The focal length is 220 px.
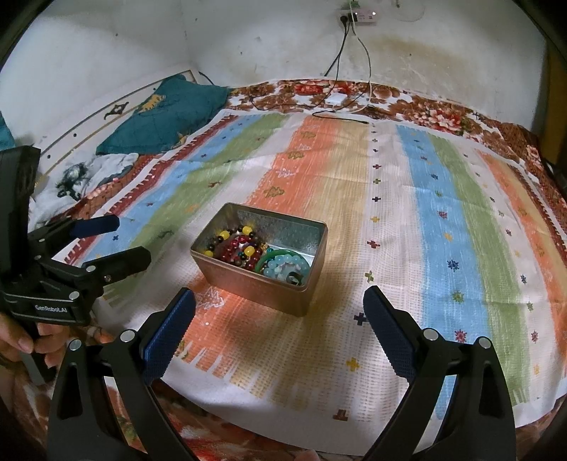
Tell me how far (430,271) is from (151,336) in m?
0.32

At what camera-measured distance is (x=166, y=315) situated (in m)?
0.08

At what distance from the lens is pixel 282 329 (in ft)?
0.74

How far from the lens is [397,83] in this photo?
0.76 metres

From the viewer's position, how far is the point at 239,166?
47.8 centimetres

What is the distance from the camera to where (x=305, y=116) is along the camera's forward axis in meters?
0.69

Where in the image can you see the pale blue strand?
[284, 268]

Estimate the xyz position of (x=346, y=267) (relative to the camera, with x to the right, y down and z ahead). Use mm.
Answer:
(83, 45, 275)

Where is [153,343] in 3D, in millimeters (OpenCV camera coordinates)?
(-48, 41, 63)

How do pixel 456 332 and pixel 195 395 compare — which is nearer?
pixel 195 395

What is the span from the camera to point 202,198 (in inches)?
16.44

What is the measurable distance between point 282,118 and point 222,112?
320 mm

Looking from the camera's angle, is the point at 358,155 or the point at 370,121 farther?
the point at 370,121

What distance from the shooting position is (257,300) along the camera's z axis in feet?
0.81

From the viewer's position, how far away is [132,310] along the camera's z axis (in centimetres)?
23.2

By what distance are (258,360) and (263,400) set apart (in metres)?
0.04

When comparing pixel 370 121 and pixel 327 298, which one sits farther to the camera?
pixel 370 121

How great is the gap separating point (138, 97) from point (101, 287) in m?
1.10
